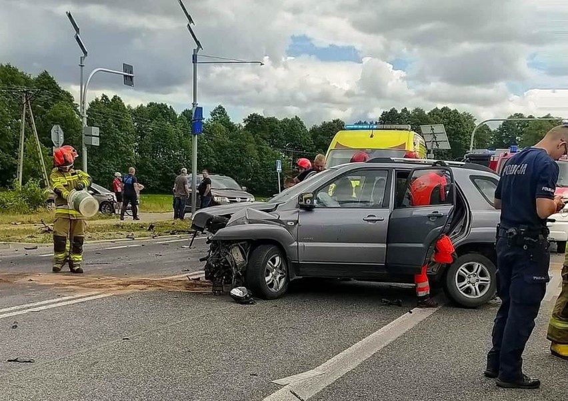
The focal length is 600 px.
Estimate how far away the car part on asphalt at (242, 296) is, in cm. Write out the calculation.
Opposite edges: (229, 295), (252, 295)
True size ≈ 26.6 cm
Apparent size = 252 − 229 = 23 px
Distance from the camera = focal length × true size ÷ apparent size = 600 × 26.6 ÷ 23 = 693.9 cm
